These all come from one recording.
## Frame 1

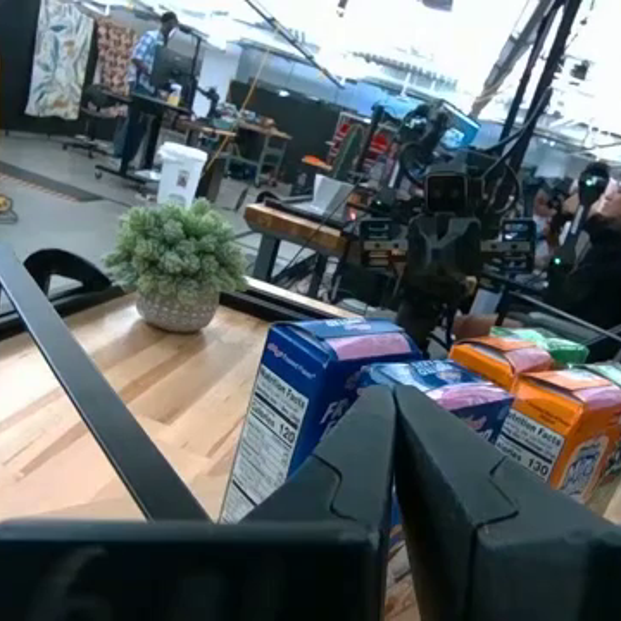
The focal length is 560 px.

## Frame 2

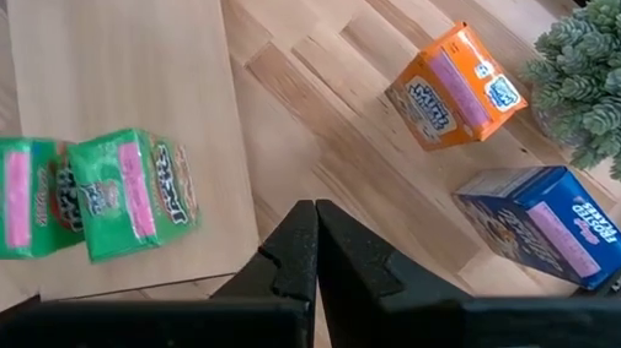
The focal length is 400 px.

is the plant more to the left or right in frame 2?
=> right
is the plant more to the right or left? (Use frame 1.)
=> left
